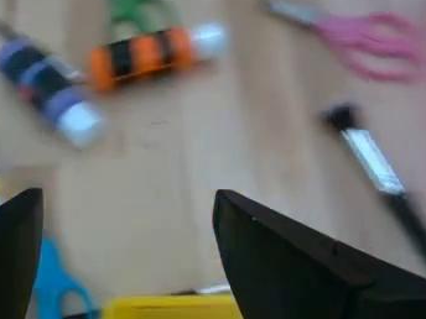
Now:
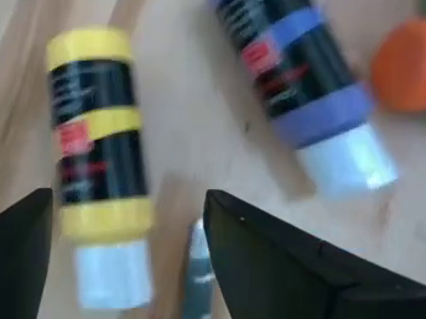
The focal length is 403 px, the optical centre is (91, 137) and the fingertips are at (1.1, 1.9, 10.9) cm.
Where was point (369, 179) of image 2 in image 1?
[89, 123]
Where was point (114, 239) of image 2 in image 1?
out of view
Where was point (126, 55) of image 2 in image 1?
out of view
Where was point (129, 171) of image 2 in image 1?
out of view
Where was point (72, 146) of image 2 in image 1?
out of view
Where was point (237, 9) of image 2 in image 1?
[10, 73]
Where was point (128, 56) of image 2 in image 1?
out of view
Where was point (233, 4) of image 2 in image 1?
[10, 71]
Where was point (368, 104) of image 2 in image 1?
[88, 92]
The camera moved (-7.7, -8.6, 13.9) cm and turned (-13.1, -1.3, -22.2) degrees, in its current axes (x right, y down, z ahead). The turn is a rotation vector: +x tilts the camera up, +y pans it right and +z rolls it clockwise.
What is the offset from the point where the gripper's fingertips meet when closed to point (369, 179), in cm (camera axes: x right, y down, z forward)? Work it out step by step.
Match in image 1: (89, 123)
Lens distortion: small
With the camera's turn undone = (89, 123) rotated by (13.1, 1.3, 22.2) degrees = (122, 33)
Shift in x = 122 − 369 = -247 px
Pixels from centre = 122 − 91 = 31 px
Depth = (focal length × move right − pixels from centre × move ahead) ÷ shift = (403 × (-7.7) − 31 × 13.9) ÷ (-247) = (-3103.1 − 430.9) ÷ (-247) = -3534 ÷ (-247) = 14.3 cm
Right of the camera = (x − centre x) × depth ÷ focal length = (369 − 91) × 14.3 ÷ 403 = 9.9 cm
Down from the camera = (y − centre y) × depth ÷ focal length = (179 − 137) × 14.3 ÷ 403 = 1.5 cm
Offset = (right, down, depth) − fingertips = (9.9, 1.5, 14.3) − (1.1, 1.9, 10.9) = (8.8, -0.4, 3.4) cm
Between the fingers? no
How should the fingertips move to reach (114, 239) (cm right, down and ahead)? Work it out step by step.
Match in image 1: out of view, so can't triangulate
Estimated depth ≈ 13.8 cm
Right of the camera = (x − centre x) × depth ÷ focal length = (114 − 91) × 13.8 ÷ 403 = 0.8 cm
Down from the camera = (y − centre y) × depth ÷ focal length = (239 − 137) × 13.8 ÷ 403 = 3.5 cm
Offset = (right, down, depth) − fingertips = (0.8, 3.5, 13.8) − (1.1, 1.9, 10.9) = (-0.3, 1.6, 2.9) cm
Between the fingers? no
